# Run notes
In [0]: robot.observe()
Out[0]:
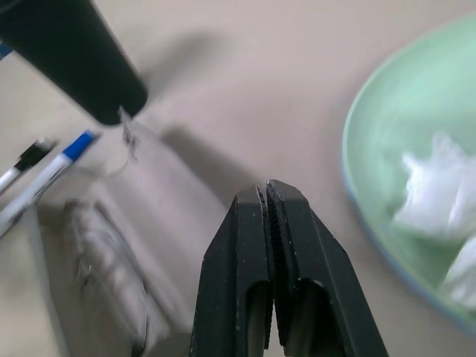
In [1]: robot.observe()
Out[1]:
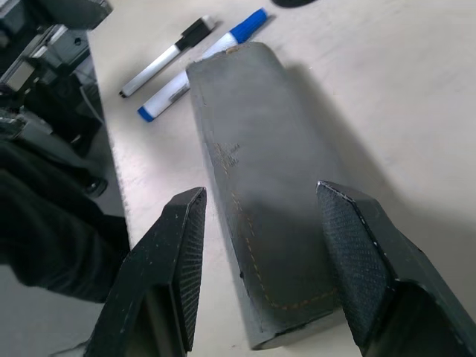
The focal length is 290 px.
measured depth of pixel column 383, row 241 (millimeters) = 65
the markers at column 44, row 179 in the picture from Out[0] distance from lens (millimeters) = 251
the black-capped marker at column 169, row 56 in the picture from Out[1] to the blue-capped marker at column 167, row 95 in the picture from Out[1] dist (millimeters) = 64
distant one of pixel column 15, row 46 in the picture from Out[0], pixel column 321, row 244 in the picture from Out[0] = pixel column 15, row 46 in the picture from Out[0]
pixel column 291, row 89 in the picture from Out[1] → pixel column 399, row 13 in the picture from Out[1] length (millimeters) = 86
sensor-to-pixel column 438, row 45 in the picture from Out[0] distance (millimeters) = 169
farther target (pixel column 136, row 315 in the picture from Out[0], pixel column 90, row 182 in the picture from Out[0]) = pixel column 90, row 182 in the picture from Out[0]
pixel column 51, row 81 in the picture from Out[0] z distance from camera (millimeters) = 236
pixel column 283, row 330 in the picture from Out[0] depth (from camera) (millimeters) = 67
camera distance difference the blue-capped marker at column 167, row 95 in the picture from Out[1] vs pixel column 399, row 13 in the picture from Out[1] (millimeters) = 61
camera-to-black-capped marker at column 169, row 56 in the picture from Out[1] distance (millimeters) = 271
